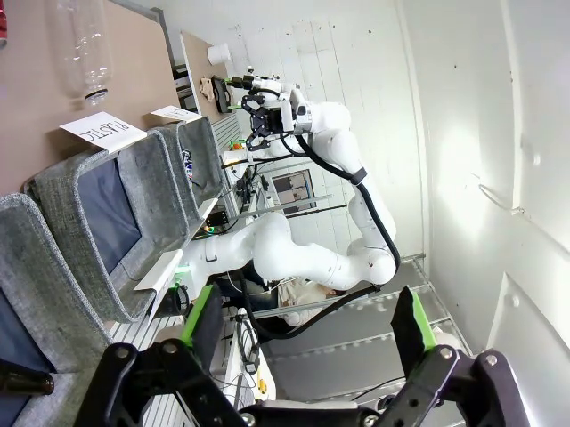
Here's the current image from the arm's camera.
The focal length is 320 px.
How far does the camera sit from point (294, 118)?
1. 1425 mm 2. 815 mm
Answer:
2
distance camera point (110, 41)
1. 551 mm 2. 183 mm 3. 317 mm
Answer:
1
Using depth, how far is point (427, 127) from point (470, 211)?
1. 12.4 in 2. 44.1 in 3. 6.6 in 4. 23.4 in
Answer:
2
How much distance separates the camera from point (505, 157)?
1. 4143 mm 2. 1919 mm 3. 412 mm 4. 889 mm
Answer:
2
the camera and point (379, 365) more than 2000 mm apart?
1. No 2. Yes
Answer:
2
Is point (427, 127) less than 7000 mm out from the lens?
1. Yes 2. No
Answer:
1
